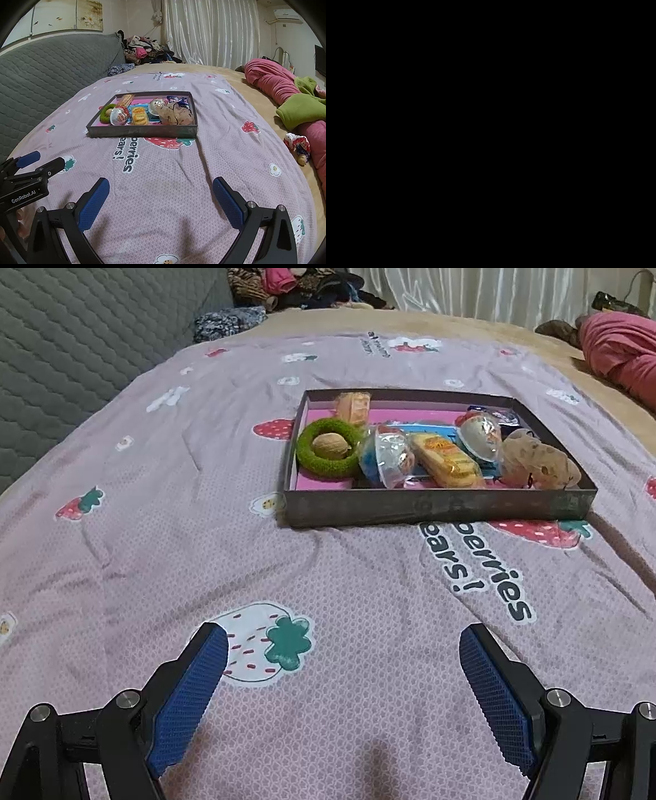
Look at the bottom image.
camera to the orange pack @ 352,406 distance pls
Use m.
approx. 0.395 metres
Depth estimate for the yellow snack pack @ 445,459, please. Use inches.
approx. 11.7 inches
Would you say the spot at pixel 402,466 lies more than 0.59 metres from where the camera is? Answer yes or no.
no
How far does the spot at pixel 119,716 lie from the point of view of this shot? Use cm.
approx. 6.4 centimetres
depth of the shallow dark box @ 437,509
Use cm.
approx. 28.1 centimetres
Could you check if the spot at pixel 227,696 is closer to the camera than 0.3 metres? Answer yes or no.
yes
